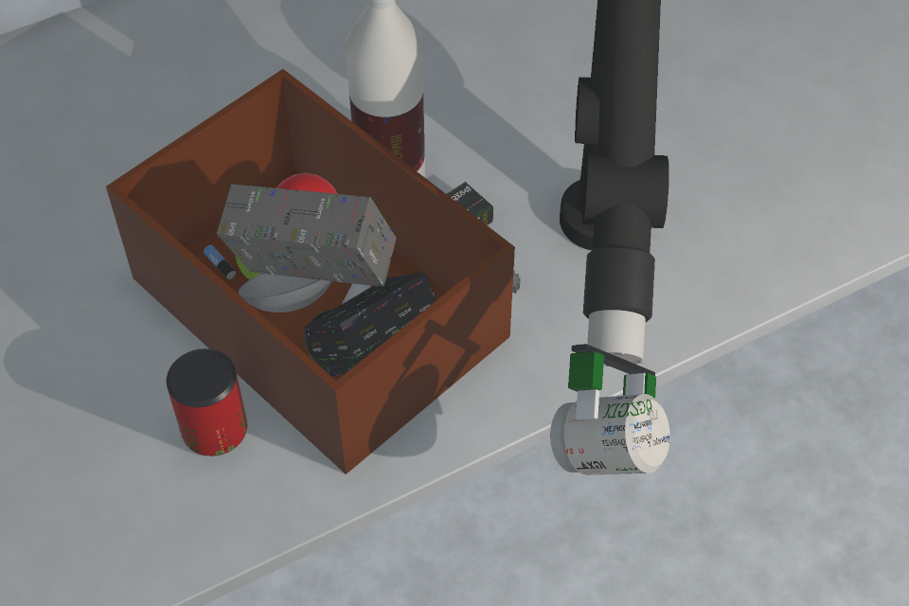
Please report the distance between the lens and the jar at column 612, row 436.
1.36 m

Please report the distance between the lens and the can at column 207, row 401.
1.51 m

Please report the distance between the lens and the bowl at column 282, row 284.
1.67 m

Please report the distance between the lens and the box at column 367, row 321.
1.54 m

